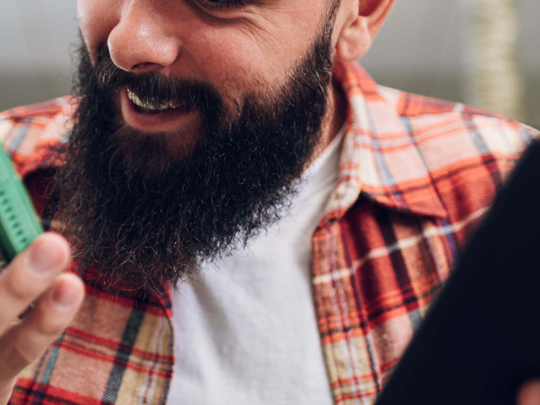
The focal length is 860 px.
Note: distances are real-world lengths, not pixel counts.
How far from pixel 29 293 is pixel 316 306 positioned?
23.3 inches

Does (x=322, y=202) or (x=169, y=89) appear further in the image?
(x=322, y=202)

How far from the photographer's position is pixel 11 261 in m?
0.54

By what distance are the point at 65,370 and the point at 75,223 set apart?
0.17m

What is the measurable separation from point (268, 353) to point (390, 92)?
497 mm

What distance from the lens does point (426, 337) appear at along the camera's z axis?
49cm

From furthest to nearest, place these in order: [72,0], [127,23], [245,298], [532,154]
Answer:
[72,0] → [245,298] → [127,23] → [532,154]

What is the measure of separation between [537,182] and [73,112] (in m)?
0.75

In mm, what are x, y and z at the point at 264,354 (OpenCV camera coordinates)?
(-8, 183, 1045)

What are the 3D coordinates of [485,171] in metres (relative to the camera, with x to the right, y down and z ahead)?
(0.28, -0.04, 1.18)

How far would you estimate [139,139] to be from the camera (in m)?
0.99

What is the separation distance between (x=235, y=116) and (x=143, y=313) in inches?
10.3

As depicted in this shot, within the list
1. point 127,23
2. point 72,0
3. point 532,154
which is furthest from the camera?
point 72,0

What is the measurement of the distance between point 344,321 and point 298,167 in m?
0.21

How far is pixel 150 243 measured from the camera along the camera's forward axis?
39.2 inches

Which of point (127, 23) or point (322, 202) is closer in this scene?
point (127, 23)

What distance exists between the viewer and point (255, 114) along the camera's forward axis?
3.42 feet

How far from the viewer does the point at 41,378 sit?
993 millimetres

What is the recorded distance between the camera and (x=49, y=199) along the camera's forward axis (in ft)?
3.54

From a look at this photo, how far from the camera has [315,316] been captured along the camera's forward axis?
1070mm

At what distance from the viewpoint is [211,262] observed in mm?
1090

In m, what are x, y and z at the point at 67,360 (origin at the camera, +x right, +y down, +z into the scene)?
(-0.24, 0.19, 1.00)
